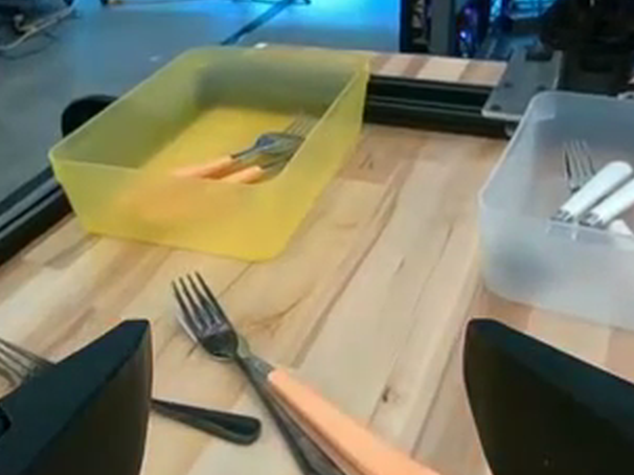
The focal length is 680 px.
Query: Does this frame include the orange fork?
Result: Yes.
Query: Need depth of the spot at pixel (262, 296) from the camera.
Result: 44.3 centimetres.
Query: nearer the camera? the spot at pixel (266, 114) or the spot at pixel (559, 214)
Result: The spot at pixel (559, 214).
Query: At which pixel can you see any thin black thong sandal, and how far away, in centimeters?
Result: Not found.
